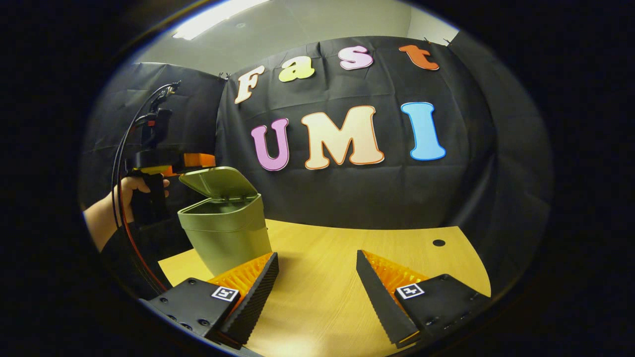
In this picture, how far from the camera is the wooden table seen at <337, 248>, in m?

Roughly 0.571 metres.

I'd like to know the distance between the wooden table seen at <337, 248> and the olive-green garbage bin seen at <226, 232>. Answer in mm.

About 428 millimetres apart.

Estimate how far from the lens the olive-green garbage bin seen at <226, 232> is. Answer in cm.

The camera is 29.2 centimetres from the olive-green garbage bin seen at <226, 232>.

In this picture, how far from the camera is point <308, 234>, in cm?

Approximately 71.5 centimetres.

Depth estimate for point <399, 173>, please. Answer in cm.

Approximately 63.0 centimetres.

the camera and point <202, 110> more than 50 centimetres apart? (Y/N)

Y.

